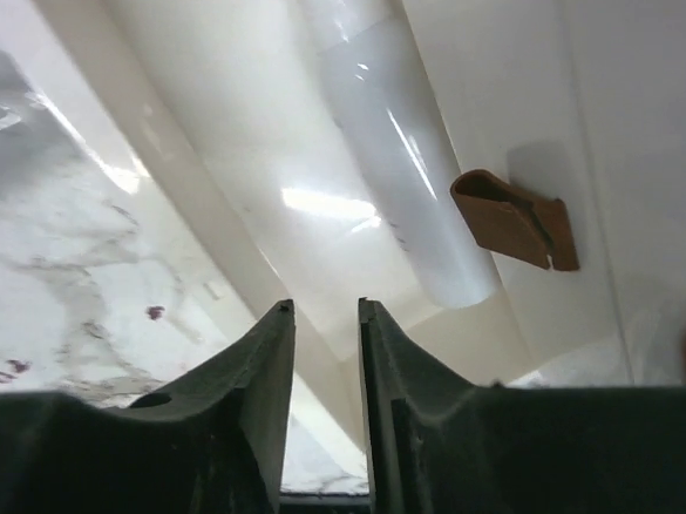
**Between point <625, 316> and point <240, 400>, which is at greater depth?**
Point <625, 316>

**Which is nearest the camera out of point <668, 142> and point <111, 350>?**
Point <668, 142>

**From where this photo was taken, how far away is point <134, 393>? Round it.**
11 in

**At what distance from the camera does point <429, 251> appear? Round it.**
10 in

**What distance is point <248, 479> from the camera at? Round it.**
3 in

